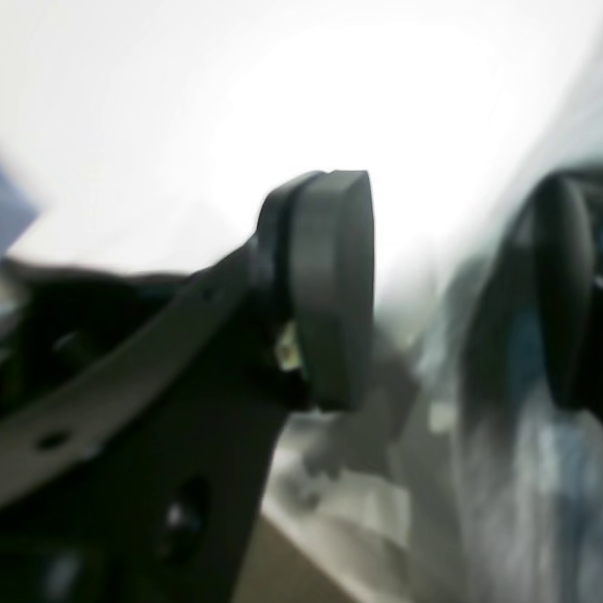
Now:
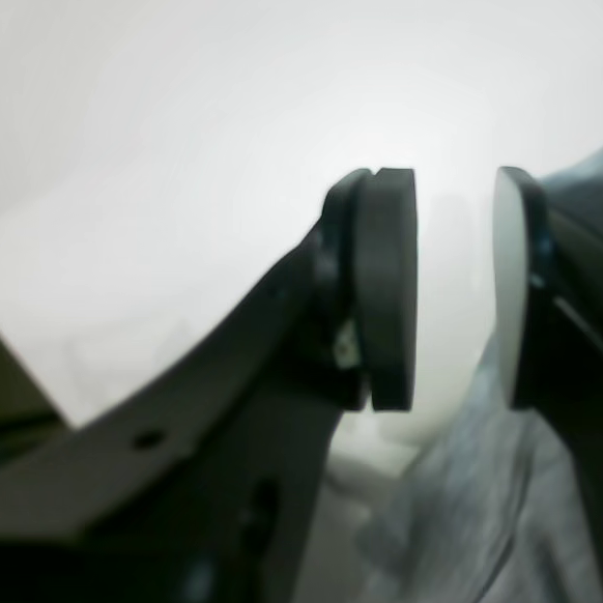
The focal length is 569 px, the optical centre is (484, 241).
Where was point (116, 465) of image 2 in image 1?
on the gripper
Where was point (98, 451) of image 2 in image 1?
on the gripper
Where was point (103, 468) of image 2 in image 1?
on the gripper
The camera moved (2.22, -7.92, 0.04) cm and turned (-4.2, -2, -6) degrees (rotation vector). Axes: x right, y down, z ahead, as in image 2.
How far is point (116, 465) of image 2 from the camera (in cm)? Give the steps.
Same point in image 1: it moves with the camera, so can't triangulate
Estimated depth ~ 5.2 cm
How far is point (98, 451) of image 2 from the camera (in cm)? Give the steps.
Same point in image 1: it moves with the camera, so can't triangulate
Estimated depth ~ 5.4 cm
